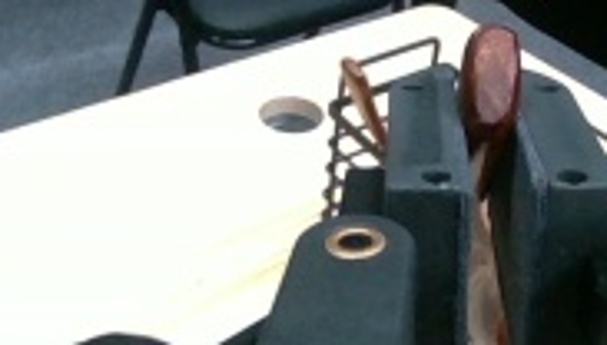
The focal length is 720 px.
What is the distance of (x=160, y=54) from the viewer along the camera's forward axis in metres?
1.665

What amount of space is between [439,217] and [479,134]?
0.019m

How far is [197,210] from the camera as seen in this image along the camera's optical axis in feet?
1.548

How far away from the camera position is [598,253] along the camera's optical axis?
0.076m

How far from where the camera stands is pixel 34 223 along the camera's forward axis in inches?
18.01

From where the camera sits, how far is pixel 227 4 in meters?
1.032

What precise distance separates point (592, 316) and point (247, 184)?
0.422 m

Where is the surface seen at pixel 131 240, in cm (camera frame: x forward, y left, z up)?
(45.2, 10.0, -3.9)

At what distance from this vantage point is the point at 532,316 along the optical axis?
81 millimetres

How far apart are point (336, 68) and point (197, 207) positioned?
20.2 cm

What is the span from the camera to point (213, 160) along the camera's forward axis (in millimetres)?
511

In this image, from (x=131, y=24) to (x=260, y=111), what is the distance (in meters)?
1.373

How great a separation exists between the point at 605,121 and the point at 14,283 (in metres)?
0.450

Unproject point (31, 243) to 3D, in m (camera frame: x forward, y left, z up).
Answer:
(0.445, 0.154, -0.040)

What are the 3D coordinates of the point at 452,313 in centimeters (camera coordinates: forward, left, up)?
(7.9, -1.7, -1.5)

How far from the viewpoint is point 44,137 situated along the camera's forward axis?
0.520 metres

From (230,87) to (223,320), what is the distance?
227 millimetres

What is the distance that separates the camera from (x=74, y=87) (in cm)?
162.1
